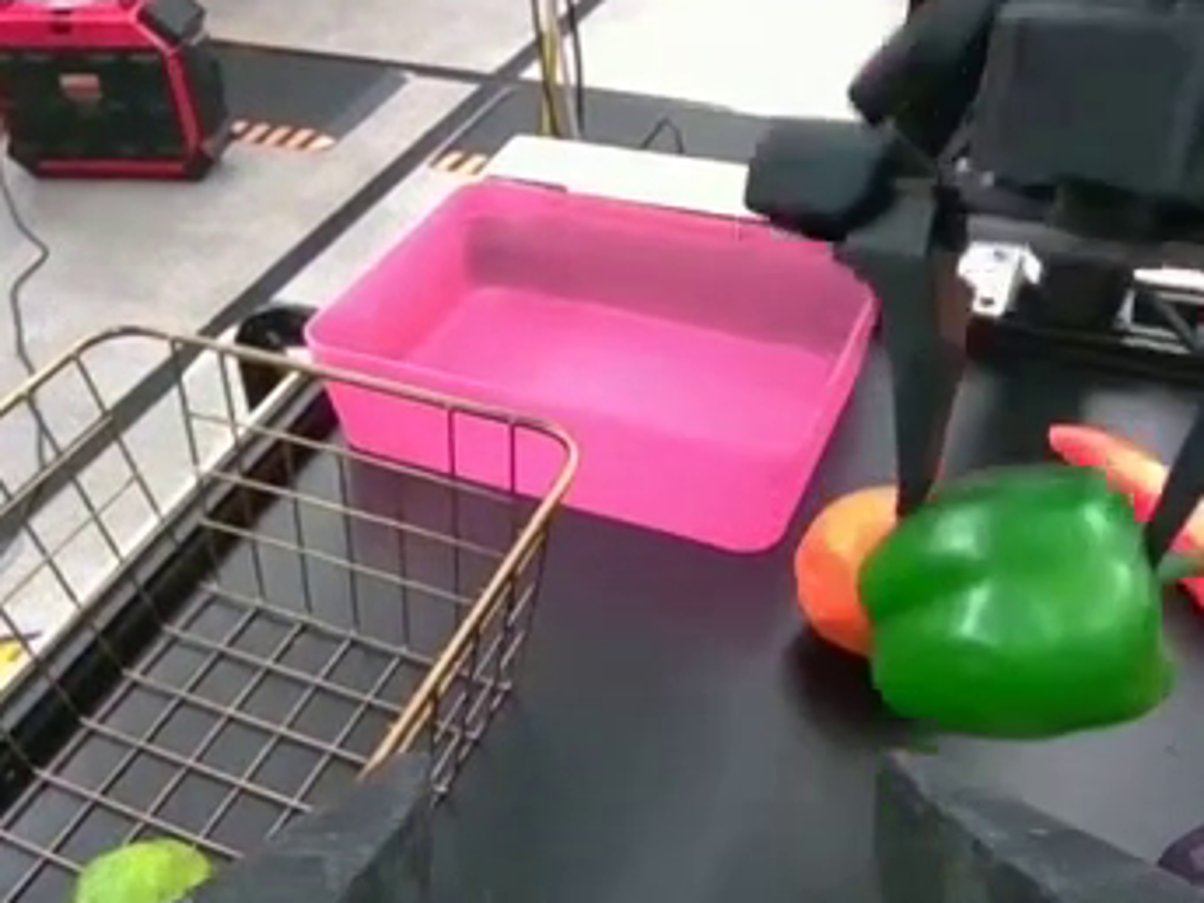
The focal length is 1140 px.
Tell me the distance between the camera and the pink bin.
1. 65.8 cm
2. 133.4 cm
Answer: 1.
Tell me the distance between the camera and the green pepper.
1. 29.2 cm
2. 62.7 cm
Answer: 1.
Tell me the distance between the camera and the green lime.
1. 12.4 cm
2. 21.6 cm
3. 65.5 cm
4. 37.6 cm
Answer: 4.
How wide is the green pepper from the gripper's point of view?
1. 7.3 cm
2. 2.0 cm
3. 3.8 cm
Answer: 1.
